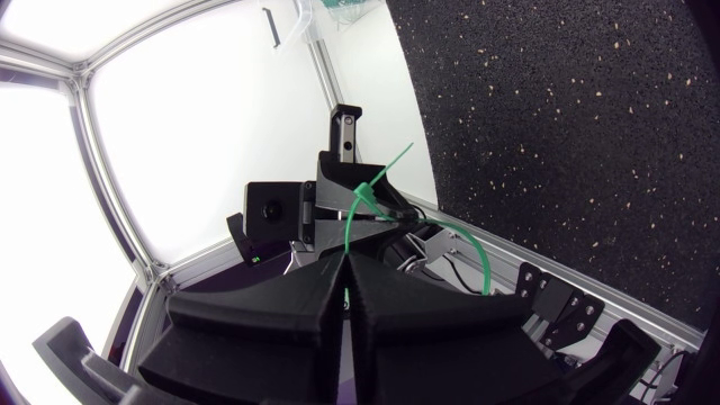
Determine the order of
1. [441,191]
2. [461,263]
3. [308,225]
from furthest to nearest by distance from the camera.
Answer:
[461,263] → [441,191] → [308,225]

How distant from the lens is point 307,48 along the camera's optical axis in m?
0.688

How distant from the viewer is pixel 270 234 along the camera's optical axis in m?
0.188

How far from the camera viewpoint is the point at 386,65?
1.558ft

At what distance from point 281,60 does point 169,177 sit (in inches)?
18.70

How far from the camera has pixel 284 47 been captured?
0.448 m

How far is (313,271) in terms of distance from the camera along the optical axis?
0.073 m

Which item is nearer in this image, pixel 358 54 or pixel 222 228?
pixel 358 54

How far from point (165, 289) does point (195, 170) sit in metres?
0.390

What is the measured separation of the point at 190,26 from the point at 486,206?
0.857 m

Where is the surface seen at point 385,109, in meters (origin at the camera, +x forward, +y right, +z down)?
(0.556, 0.081, -0.181)

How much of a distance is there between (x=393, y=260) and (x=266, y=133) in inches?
19.84

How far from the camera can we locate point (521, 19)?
0.187m

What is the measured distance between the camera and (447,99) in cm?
36.1

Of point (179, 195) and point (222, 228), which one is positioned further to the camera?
point (222, 228)

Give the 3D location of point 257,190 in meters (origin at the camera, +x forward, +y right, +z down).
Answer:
(0.184, -0.069, 0.001)

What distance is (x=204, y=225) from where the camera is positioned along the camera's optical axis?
68.3 centimetres

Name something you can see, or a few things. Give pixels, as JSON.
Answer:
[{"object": "transparent bin", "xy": [320, 17]}, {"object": "tie", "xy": [365, 194]}]
